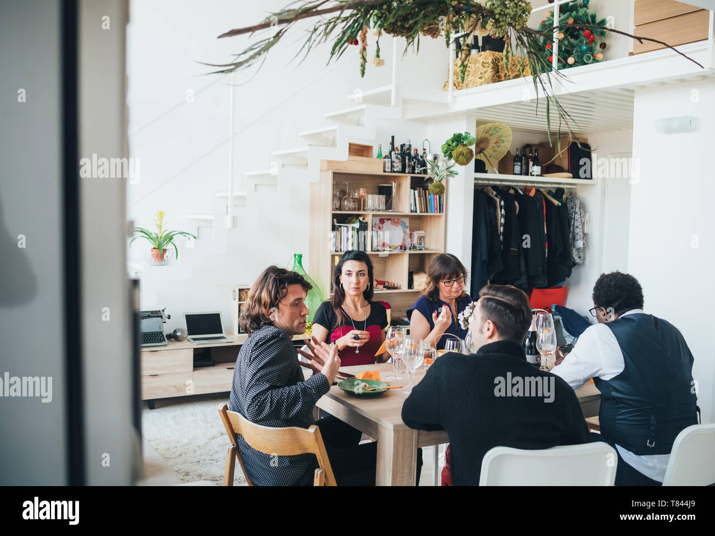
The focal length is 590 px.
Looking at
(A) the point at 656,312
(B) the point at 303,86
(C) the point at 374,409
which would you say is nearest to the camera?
(C) the point at 374,409

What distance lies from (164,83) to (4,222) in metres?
4.40

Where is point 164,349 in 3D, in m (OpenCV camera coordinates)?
(-1.46, 0.61, 4.48)

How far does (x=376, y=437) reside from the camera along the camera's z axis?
2.14m

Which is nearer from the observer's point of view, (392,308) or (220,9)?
(220,9)

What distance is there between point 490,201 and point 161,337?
10.9ft

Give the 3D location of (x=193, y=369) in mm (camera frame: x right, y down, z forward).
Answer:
(-1298, 800, 4687)

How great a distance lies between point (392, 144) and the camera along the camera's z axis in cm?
563

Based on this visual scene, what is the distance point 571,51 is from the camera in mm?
6026

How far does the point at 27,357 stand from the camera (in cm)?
80

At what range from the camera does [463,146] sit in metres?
4.48

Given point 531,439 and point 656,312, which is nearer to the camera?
point 531,439

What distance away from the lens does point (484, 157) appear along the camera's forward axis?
17.7 ft

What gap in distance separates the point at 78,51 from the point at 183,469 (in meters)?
3.10

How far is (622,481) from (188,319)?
3.55 m

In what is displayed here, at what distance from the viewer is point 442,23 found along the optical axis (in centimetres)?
153

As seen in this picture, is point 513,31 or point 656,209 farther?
point 656,209

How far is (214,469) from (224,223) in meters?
2.03

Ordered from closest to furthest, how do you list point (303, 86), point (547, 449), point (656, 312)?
point (547, 449), point (656, 312), point (303, 86)

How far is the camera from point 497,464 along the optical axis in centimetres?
163

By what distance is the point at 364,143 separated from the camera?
5.07 m

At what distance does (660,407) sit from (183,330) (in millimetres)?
3711

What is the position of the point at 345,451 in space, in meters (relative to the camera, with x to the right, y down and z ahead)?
(-0.05, 0.74, 2.38)
